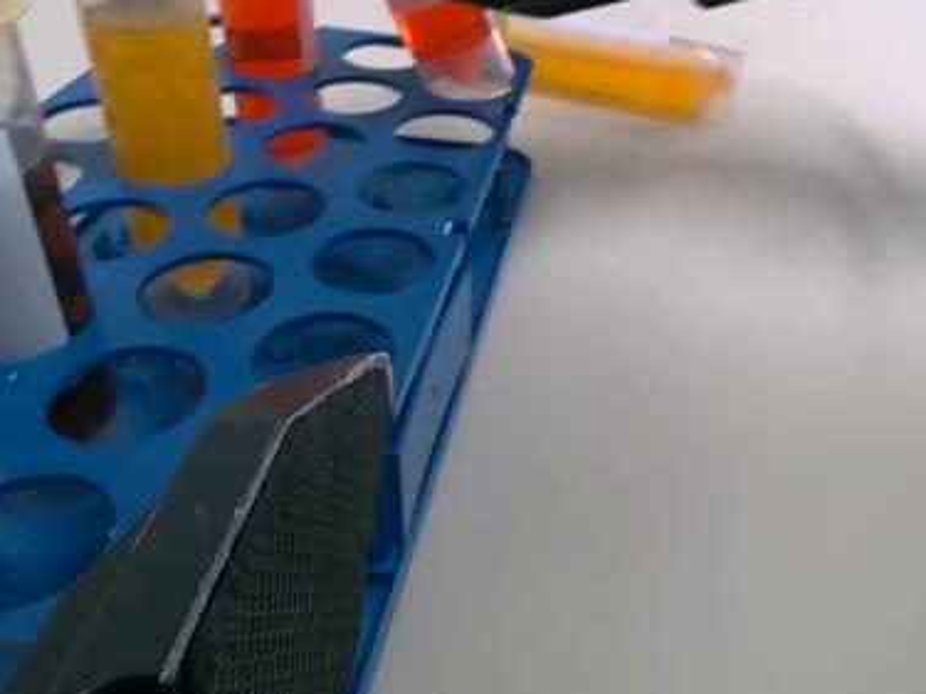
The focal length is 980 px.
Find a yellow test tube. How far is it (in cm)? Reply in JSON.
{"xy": [603, 67], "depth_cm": 40.8}
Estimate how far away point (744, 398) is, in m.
0.263
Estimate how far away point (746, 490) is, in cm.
23.6
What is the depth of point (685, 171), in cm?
36.9
